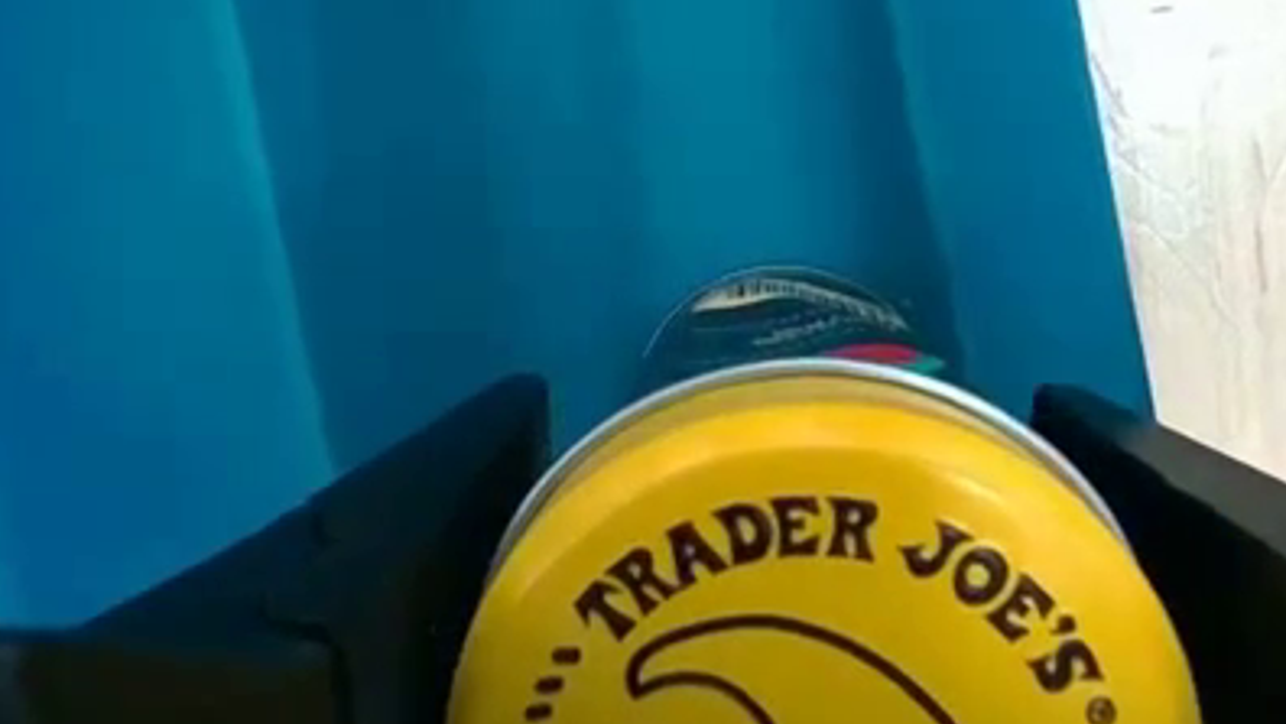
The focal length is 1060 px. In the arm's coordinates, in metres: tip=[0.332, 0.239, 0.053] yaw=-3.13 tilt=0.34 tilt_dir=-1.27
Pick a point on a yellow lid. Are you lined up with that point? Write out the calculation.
Yellow lid: at (829, 611)
Where the gripper would land: (798, 424)
Error right in the picture: about 0.002 m
Error up in the picture: about -0.001 m
Picture right, in the arm's axes = (cos(yaw), sin(yaw)) = (cos(-3.13), sin(-3.13)) = (-1.000, -0.012)
Picture up, in the arm's axes = (-sin(yaw), cos(yaw)) = (0.012, -1.000)
Move = error right * picture right + error up * picture up = 0.002 * (-1.000, -0.012) + (-0.001) * (0.012, -1.000) = (-0.002, 0.001) m
New position = tip + move = (0.332, 0.239) + (-0.002, 0.001) = (0.330, 0.240) m
Distance to move = sqrt((-0.002)^2 + 0.001^2) = 0.002 m
Lined up (within 0.02 m)? 0.002 < 0.02, so yes
